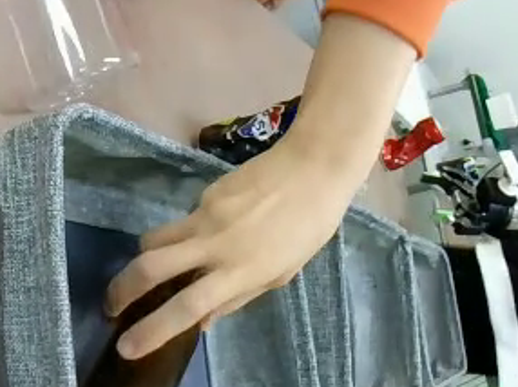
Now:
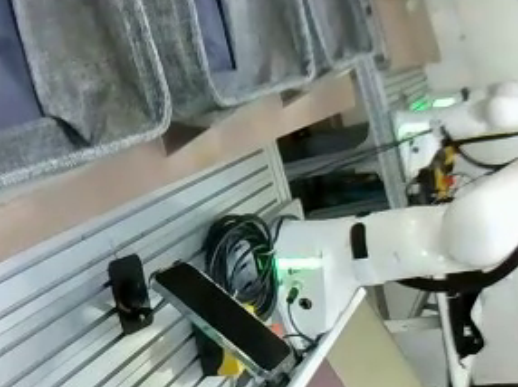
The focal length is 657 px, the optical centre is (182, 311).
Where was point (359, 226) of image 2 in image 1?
out of view
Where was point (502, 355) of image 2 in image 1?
out of view
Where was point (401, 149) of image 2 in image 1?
out of view
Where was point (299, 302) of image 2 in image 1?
out of view
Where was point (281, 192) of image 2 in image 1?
out of view
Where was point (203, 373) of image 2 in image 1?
out of view
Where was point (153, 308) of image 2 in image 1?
out of view
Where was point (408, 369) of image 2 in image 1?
out of view
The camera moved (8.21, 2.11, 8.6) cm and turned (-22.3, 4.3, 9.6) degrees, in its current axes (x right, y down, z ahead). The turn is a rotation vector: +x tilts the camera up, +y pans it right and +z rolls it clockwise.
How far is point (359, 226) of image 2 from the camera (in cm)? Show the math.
In image 1: out of view, so can't triangulate
Depth by eye ~ 97.1 cm
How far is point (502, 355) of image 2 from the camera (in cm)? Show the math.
In image 1: out of view, so can't triangulate
Depth by eye ~ 330.3 cm
